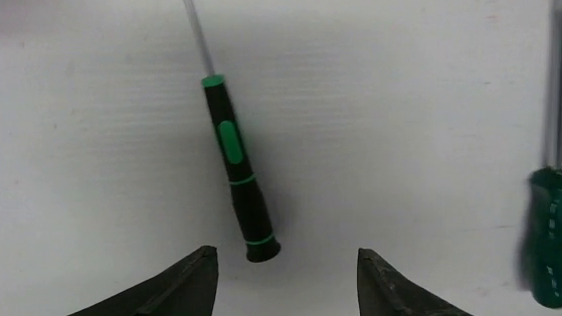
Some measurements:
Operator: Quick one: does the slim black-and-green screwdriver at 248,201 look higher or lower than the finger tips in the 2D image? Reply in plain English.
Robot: In the 2D image, the slim black-and-green screwdriver at 248,201 appears higher than the finger tips.
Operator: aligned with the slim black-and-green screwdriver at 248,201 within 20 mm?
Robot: No.
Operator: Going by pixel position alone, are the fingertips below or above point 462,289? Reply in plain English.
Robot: The fingertips appear above point 462,289 in the picture.
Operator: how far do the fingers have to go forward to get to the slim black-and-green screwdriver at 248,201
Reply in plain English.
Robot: Close to 50 mm.
